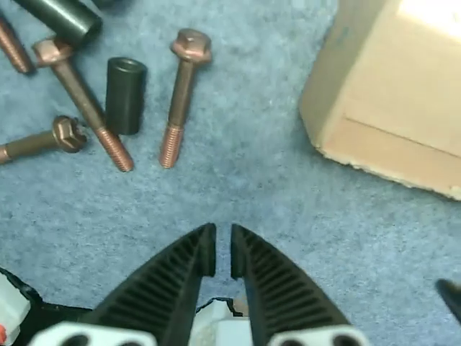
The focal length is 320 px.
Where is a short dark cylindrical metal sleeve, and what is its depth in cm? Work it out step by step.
Position in the image: (127, 73)
Edge pixels: (124, 134), (127, 58)
Apparent span = sqrt((127 - 124)**2 + (134 - 58)**2) = 76 px
True span ~ 3.7 cm
Depth = focal length * true span / apparent span = 320 * 3.7 / 76 = 15.6 cm
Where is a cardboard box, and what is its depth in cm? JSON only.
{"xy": [379, 104], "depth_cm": 16.8}
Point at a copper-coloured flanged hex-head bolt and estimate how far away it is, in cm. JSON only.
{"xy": [191, 46], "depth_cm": 14.4}
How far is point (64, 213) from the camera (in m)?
0.213
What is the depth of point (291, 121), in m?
0.175
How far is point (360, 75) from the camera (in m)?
0.112
